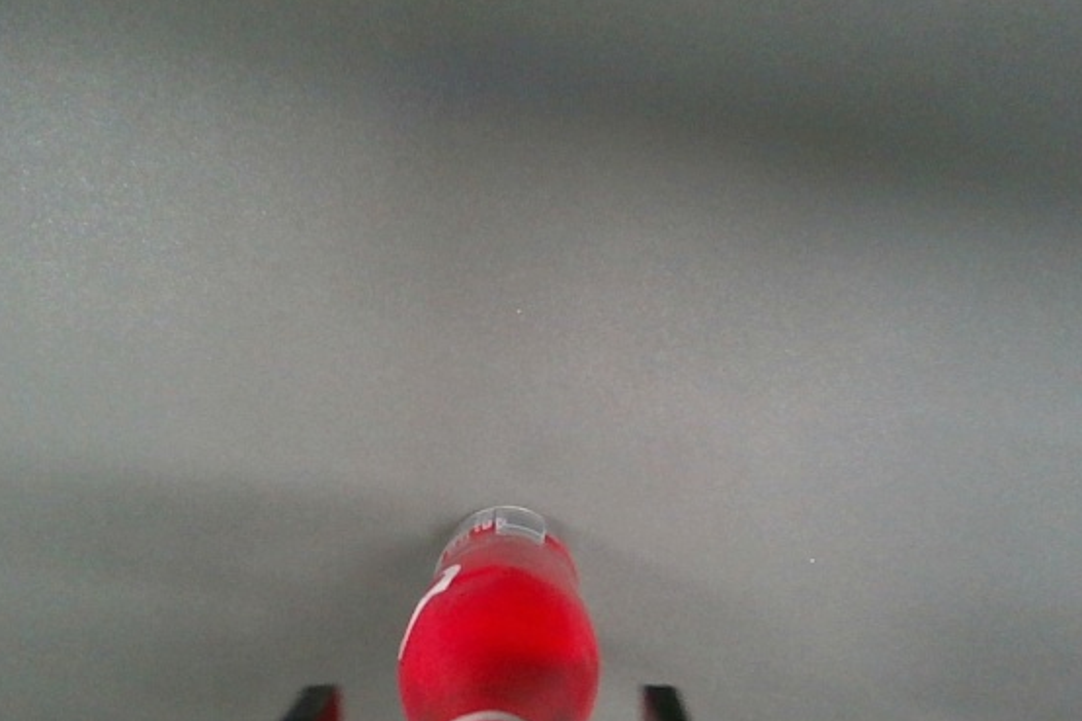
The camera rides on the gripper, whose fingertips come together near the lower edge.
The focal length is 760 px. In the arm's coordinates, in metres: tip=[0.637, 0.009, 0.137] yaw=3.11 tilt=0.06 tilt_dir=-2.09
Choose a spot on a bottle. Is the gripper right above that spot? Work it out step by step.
Bottle: at (500, 643)
Where the gripper would land: (481, 716)
Offset right in the picture ≈ 0.004 m
Offset up in the picture ≈ 0.010 m
Picture right, in the arm's axes = (cos(yaw), sin(yaw)) = (cos(3.11), sin(3.11)) = (-1.000, 0.032)
Picture up, in the arm's axes = (-sin(yaw), cos(yaw)) = (-0.032, -1.000)
Move = offset right × picture right + offset up × picture up = 0.004 × (-1.000, 0.032) + 0.010 × (-0.032, -1.000) = (-0.004, -0.010) m
Target = tip + move = (0.637, 0.009) + (-0.004, -0.010) = (0.633, -0.001) m
Length of the move = √((-0.004)² + (-0.010)²) = 0.011 m
Lined up (within 0.02 m)? 0.011 < 0.02, so yes
